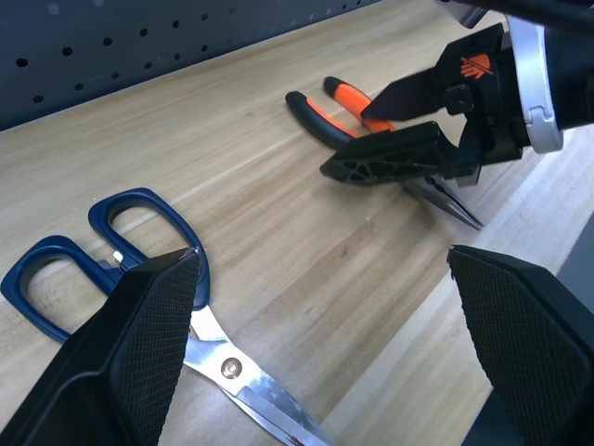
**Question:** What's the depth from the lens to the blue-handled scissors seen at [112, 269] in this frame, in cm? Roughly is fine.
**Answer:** Its depth is about 18 centimetres.

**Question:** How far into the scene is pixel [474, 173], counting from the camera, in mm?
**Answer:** I'd estimate 185 millimetres.

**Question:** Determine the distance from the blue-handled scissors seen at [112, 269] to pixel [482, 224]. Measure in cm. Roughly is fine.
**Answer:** roughly 23 centimetres

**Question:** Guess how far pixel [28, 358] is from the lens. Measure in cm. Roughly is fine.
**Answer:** Somewhere near 16 centimetres.

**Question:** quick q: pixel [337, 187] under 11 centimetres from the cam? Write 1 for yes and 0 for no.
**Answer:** 0

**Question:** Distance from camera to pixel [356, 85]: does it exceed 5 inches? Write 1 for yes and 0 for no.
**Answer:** 1

